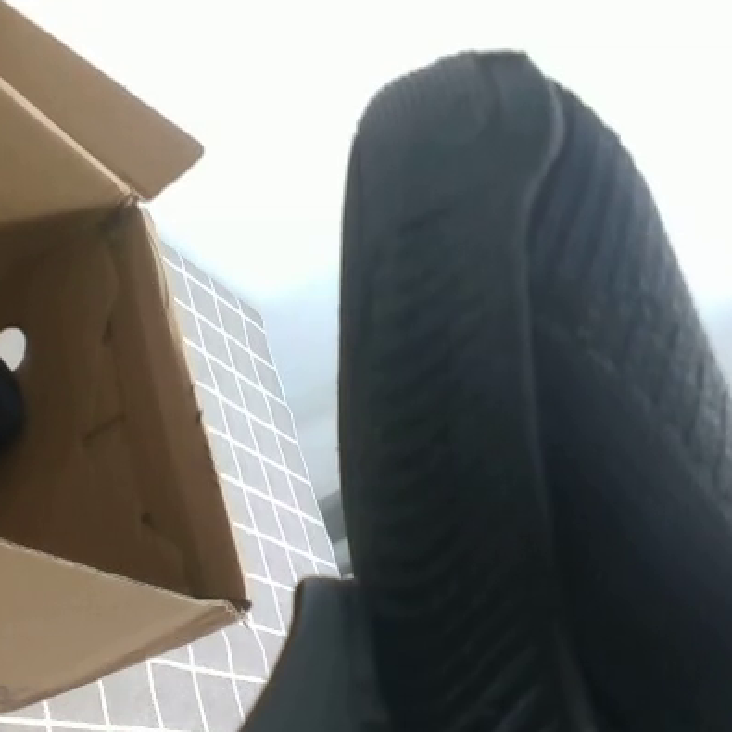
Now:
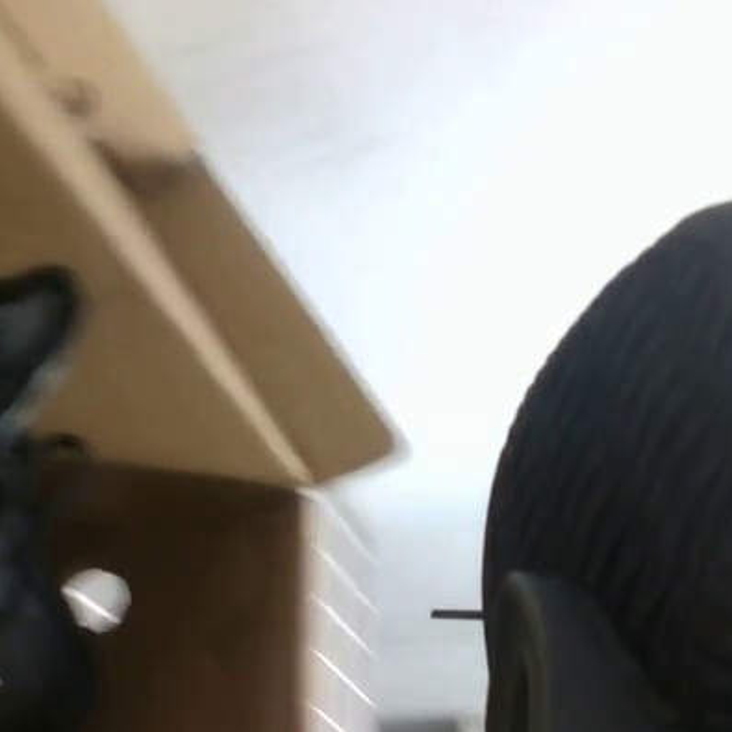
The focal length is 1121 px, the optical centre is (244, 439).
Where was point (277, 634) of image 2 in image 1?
[145, 317]
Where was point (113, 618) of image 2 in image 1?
[23, 356]
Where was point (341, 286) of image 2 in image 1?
[147, 77]
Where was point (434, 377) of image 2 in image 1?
[256, 142]
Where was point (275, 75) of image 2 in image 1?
out of view
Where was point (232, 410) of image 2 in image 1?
[53, 147]
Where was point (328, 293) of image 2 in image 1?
[139, 88]
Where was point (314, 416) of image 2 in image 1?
[130, 154]
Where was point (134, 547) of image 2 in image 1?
[22, 299]
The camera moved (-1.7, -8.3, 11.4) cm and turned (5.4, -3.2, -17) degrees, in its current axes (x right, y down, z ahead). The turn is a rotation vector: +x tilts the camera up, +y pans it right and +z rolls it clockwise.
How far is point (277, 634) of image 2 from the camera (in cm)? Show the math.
In image 1: (145, 317)
Lens distortion: small
With the camera's turn undone = (145, 317) rotated by (-5.4, 3.2, 17) degrees = (232, 408)
Shift in y = 408 − 634 = -226 px
Pixels from centre = 408 − 439 = -31 px
Depth = (focal length × move down − pixels from centre × move ahead) ÷ shift = (1121 × (-8.3) − (-31) × 11.4) ÷ (-226) = (-9304.3 − (-353.4)) ÷ (-226) = -8950.9 ÷ (-226) = 39.6 cm
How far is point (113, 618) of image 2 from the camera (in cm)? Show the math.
In image 1: (23, 356)
Lens distortion: small
With the camera's turn undone = (23, 356) rotated by (-5.4, 3.2, 17) degrees = (105, 410)
Shift in y = 410 − 618 = -208 px
Pixels from centre = 410 − 439 = -29 px
Depth = (focal length × move down − pixels from centre × move ahead) ÷ shift = (1121 × (-8.3) − (-29) × 11.4) ÷ (-208) = (-9304.3 − (-330.6)) ÷ (-208) = -8973.7 ÷ (-208) = 43.1 cm
